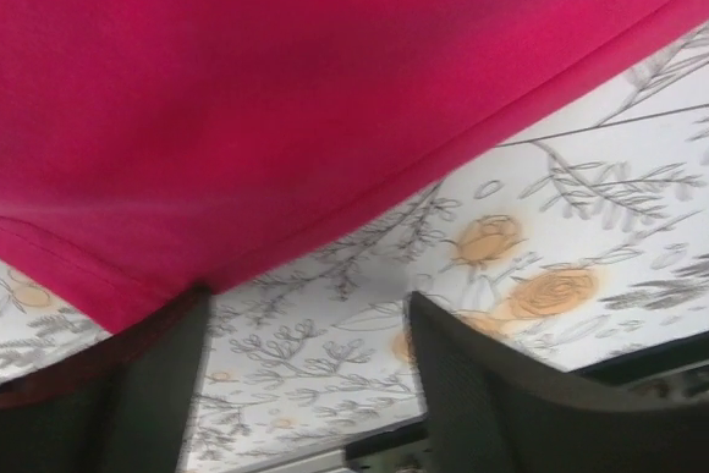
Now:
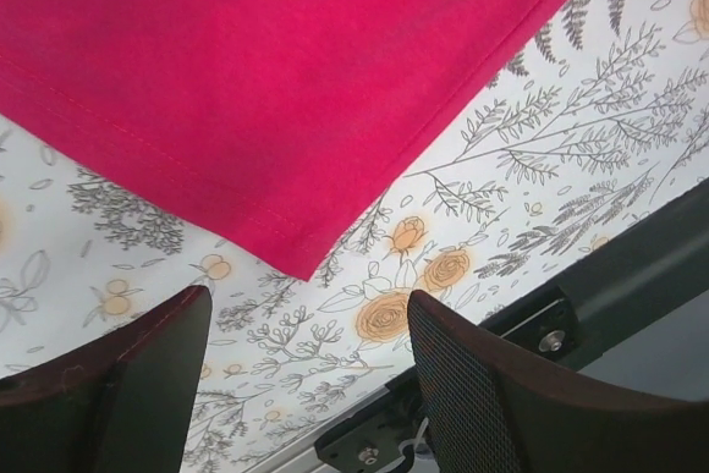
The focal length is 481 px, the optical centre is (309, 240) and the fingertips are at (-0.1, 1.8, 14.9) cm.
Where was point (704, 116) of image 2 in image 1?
out of view
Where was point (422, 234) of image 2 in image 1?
[514, 242]
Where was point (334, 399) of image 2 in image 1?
[364, 417]
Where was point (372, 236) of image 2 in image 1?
[420, 239]
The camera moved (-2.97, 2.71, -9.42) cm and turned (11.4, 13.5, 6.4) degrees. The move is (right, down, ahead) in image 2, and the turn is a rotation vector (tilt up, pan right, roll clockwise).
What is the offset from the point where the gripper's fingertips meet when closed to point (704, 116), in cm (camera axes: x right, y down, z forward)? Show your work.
In image 1: out of view, so can't triangulate
Depth by eye ≈ 24.6 cm
Right of the camera ≈ 20.5 cm
Down from the camera ≈ -6.4 cm
From the fingertips = (right, down, depth) - fingertips = (20.5, -6.4, 24.6) - (-0.1, 1.8, 14.9) = (20.6, -8.2, 9.7) cm
Between the fingers? no
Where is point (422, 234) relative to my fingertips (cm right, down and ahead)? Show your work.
In image 1: (514, 242)
Lens distortion: small
Without the rotation = (514, 242) rotated by (-11.4, -13.5, -6.4) degrees = (396, 320)
Parallax in y = 320 - 234 = 86 px
Pixels from centre = 320 - 240 = 80 px
Depth = (focal length * move down - pixels from centre * move ahead) / parallax = (481 * 2.71 - 80 * (-9.42)) / 86 = (1303.51 - (-753.6)) / 86 = 2057.11 / 86 = 23.9 cm
Right of the camera = (x - centre x) * depth / focal length = (422 - 309) * 23.9 / 481 = 5.6 cm
Down from the camera = (y - centre y) * depth / focal length = (234 - 240) * 23.9 / 481 = -0.3 cm
From the fingertips = (right, down, depth) - fingertips = (5.6, -0.3, 23.9) - (-0.1, 1.8, 14.9) = (5.7, -2.1, 9.0) cm
Between the fingers? no
